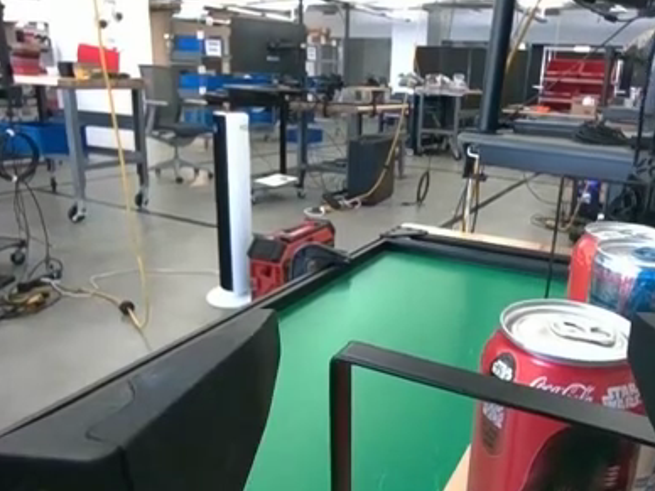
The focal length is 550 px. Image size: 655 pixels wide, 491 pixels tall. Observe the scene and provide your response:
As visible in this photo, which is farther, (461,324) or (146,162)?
(146,162)

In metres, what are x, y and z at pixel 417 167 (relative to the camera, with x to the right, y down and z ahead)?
(0.815, -0.696, 4.830)

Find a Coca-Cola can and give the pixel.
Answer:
(557,420)

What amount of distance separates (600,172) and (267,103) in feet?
11.333

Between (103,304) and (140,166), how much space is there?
1.920 m

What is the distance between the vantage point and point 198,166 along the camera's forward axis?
4.738 metres

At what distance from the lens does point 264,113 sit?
4603mm

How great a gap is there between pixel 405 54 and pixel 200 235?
248.8 cm

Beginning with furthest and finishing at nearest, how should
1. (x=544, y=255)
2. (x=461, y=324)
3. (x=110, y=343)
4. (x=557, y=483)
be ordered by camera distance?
(x=110, y=343) > (x=544, y=255) > (x=461, y=324) > (x=557, y=483)

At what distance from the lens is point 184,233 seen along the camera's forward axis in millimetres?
3423

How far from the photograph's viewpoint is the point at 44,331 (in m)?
2.237

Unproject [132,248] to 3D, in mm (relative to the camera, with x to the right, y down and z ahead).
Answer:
(-1055, 17, 3184)

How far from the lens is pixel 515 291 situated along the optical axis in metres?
0.686

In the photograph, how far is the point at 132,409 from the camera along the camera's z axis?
69 mm

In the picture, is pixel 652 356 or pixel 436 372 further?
pixel 436 372

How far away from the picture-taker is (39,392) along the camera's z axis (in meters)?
1.837

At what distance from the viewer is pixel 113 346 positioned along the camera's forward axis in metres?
2.105

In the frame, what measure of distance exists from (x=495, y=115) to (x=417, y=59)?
3590mm
